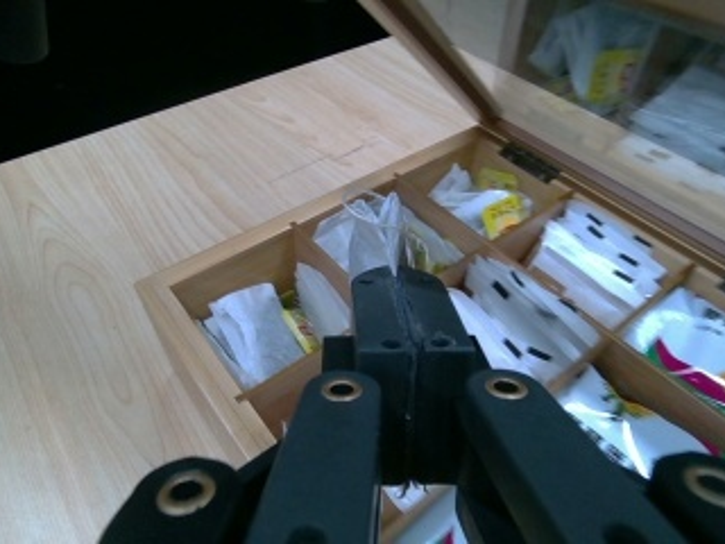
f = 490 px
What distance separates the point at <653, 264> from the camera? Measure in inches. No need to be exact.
10 in
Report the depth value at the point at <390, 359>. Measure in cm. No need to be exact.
8 cm
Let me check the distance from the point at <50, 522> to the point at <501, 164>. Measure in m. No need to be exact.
0.30 m
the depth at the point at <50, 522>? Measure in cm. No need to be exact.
22 cm
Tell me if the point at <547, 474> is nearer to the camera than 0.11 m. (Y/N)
Y
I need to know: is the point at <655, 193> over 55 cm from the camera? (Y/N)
N
